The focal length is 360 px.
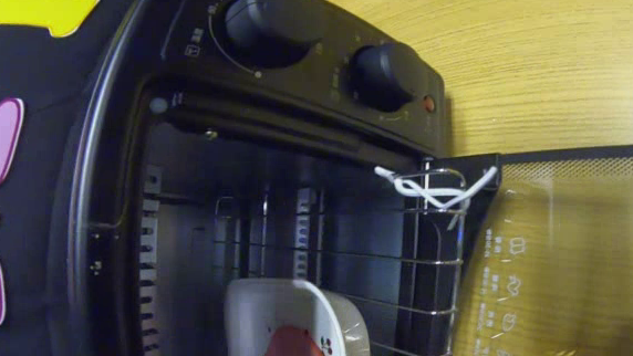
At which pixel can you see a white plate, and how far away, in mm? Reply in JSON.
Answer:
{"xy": [258, 341], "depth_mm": 201}

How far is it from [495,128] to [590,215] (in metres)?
0.082

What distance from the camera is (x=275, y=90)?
0.409ft

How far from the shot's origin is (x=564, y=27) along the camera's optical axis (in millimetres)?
171

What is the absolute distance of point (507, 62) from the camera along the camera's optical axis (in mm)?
199

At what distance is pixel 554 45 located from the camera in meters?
0.175

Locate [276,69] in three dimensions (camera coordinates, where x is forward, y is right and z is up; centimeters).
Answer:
(12.6, -1.5, 4.6)

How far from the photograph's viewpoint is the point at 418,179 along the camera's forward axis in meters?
0.175

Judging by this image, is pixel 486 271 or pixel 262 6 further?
pixel 486 271

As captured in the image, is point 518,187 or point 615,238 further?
point 518,187

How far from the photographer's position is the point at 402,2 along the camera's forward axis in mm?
275

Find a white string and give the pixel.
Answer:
(435, 195)

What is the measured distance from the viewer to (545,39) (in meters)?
0.181

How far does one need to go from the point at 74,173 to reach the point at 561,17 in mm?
264

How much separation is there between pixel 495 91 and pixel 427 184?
96mm

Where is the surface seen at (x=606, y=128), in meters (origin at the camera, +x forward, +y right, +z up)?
(0.148, 0.151, 0.042)

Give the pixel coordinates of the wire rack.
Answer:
(413,285)

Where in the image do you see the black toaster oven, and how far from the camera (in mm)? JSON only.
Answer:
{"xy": [303, 53], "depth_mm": 127}

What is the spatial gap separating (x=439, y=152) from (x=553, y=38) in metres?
0.120

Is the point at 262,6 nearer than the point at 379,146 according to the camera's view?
Yes

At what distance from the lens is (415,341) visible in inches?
6.34
